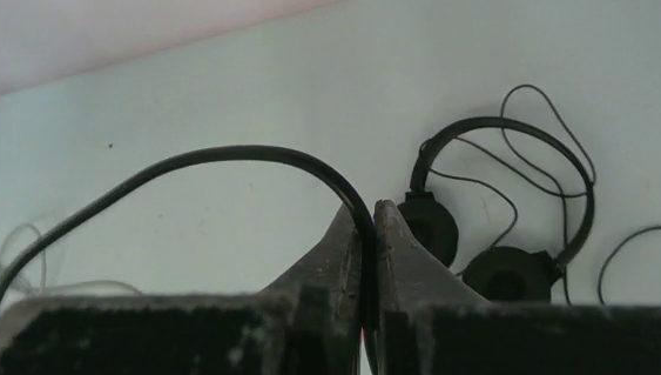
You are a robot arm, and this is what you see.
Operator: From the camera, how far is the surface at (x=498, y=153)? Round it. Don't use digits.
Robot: nineteen inches
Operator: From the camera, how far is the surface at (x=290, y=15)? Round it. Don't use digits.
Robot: twenty-five inches
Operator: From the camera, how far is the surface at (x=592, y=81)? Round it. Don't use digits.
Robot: nineteen inches
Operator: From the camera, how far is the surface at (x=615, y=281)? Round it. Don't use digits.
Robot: sixteen inches
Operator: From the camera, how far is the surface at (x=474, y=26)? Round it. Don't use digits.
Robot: twenty-one inches
